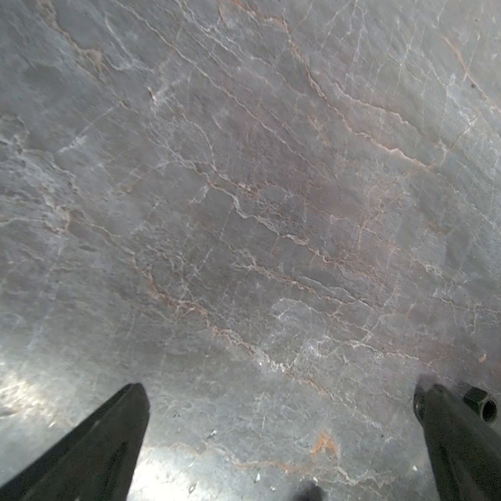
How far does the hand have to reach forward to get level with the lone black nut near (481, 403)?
0.063 metres
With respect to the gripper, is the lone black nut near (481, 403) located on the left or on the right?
right
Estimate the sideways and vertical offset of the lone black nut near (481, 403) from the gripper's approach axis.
right by 0.140 metres; down by 0.092 metres
